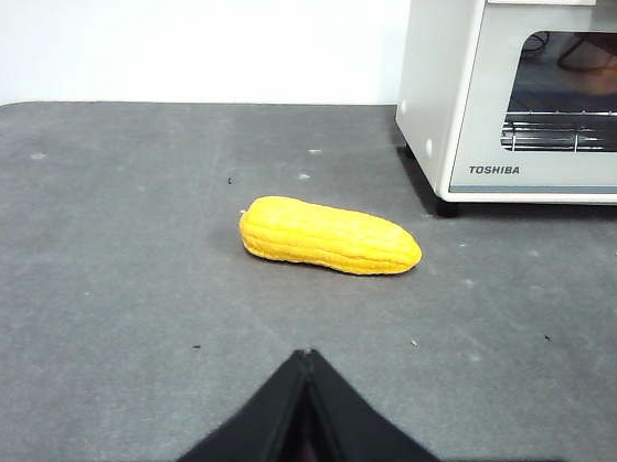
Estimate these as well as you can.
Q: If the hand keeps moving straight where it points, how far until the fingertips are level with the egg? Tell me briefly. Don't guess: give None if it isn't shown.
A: None
